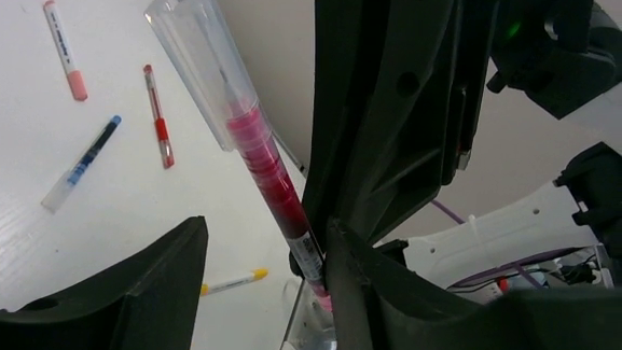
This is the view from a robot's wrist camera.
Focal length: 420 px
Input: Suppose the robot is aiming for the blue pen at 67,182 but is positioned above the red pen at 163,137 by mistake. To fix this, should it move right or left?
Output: Left
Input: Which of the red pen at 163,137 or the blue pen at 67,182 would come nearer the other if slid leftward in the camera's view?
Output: The red pen
